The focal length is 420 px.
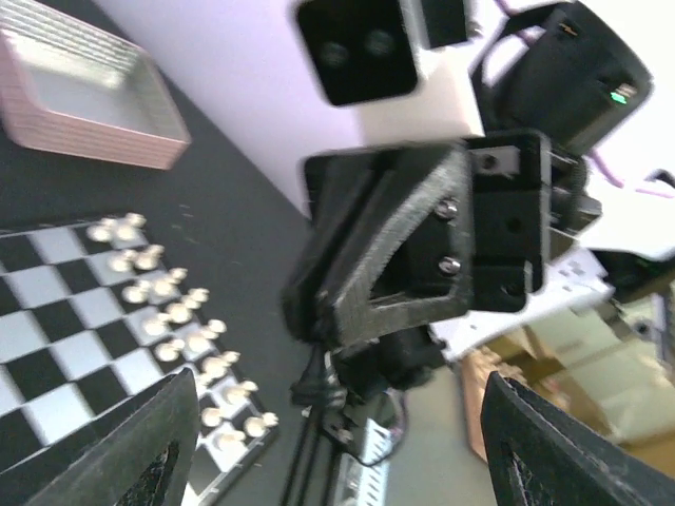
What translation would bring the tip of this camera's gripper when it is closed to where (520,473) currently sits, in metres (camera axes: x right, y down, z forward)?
(0.035, 0.009, -0.016)

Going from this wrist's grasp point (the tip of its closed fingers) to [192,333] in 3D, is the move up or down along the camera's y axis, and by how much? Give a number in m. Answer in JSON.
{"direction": "down", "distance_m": 0.042}

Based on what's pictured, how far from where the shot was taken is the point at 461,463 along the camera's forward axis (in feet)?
2.182

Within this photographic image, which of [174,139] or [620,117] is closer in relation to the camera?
[620,117]

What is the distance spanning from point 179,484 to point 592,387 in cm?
393.5

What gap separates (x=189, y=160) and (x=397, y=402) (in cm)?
46.1

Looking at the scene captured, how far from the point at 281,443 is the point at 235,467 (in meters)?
0.073

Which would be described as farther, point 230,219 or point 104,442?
point 230,219

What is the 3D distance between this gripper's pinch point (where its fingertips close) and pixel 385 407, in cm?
52.8

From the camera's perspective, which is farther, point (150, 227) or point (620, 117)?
point (150, 227)

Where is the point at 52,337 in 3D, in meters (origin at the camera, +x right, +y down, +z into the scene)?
(-0.211, 0.060, 0.300)

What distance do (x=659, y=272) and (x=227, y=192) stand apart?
54.4 centimetres

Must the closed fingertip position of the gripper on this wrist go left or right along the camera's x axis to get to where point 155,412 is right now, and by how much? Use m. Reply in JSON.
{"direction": "left", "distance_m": 0.034}

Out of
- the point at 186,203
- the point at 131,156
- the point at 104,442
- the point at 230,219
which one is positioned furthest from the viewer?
the point at 230,219

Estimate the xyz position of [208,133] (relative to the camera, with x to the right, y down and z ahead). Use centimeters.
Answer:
(-20.8, -19.5, 65.5)

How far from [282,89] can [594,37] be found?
0.583m

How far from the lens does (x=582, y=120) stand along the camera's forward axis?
0.644 ft

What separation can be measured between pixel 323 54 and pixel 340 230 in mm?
70

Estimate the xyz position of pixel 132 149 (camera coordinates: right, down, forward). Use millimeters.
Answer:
(-234, -121, 464)

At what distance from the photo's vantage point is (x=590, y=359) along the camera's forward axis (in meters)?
3.309

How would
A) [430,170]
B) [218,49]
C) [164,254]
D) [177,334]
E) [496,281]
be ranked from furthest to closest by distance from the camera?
[218,49] → [164,254] → [177,334] → [496,281] → [430,170]

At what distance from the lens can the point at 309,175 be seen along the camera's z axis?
17.5 centimetres

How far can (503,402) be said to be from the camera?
83 millimetres

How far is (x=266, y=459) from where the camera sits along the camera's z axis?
0.395 m

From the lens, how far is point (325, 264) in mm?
115

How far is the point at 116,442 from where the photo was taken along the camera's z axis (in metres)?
0.063

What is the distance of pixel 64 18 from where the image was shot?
473 mm
